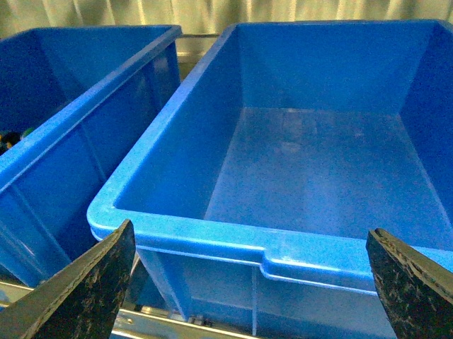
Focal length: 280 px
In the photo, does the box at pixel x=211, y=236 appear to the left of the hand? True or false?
True.
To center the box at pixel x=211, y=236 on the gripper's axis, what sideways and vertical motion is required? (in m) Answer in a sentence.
To line the gripper up with the box at pixel x=211, y=236 in its own frame, it should move 0.015 m to the left and 0.038 m down.
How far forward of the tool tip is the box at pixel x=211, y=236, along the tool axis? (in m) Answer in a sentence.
Depth-wise, along the approach, the box at pixel x=211, y=236 lies in front of the fingers by 0.040 m.
